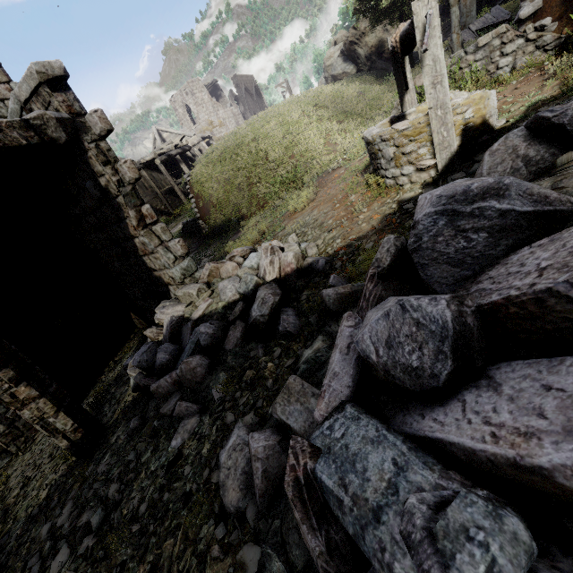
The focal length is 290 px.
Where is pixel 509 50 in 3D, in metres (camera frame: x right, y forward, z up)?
(4.27, 5.47, 4.51)

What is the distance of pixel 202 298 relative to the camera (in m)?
5.08

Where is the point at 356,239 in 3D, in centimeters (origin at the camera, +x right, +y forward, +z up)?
(110, 448, 73)

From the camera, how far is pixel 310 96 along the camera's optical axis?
44.8 ft

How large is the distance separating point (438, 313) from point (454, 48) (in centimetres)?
911

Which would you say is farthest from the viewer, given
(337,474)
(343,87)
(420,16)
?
(343,87)

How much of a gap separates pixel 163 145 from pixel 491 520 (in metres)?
32.9

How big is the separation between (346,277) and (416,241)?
1.78 meters

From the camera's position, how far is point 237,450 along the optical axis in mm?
2680

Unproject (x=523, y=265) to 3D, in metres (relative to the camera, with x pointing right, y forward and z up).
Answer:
(1.19, 1.45, 0.11)

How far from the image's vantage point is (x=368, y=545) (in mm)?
1178

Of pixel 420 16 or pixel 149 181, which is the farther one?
pixel 149 181

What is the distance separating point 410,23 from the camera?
3680 millimetres

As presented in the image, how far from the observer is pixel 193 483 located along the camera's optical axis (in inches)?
112

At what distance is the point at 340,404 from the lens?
1886 millimetres

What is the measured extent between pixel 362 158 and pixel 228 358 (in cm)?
632

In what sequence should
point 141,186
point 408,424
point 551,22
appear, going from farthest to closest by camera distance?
1. point 141,186
2. point 551,22
3. point 408,424

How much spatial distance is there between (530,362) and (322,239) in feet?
13.5

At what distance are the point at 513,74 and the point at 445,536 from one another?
24.2 feet

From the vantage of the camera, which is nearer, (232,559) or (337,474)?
(337,474)

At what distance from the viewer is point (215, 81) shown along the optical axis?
127 feet

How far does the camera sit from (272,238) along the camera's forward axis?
725 cm

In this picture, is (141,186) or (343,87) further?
(141,186)
